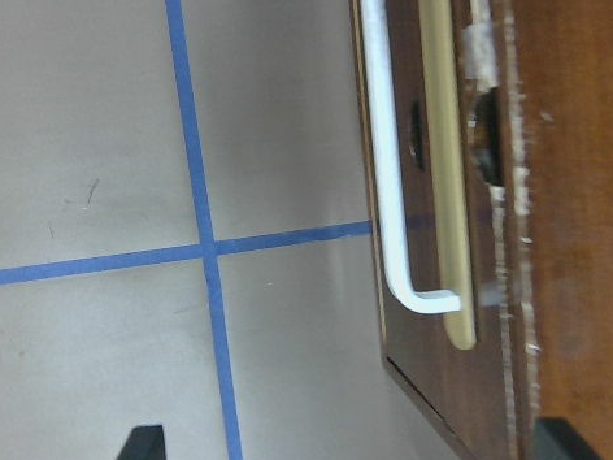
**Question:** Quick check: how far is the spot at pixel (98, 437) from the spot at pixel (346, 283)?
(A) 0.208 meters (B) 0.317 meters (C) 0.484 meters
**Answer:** (A) 0.208 meters

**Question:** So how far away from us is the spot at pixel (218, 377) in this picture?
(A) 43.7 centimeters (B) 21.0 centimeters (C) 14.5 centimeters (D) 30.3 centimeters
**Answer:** (A) 43.7 centimeters

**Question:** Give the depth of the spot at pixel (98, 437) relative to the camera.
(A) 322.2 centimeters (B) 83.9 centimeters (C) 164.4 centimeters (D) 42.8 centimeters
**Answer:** (D) 42.8 centimeters

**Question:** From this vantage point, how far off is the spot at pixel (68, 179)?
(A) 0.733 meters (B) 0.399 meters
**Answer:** (B) 0.399 meters

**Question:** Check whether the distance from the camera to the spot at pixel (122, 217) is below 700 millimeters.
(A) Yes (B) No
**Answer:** (A) Yes

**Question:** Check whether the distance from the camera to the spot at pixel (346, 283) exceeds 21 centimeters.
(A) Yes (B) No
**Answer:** (A) Yes

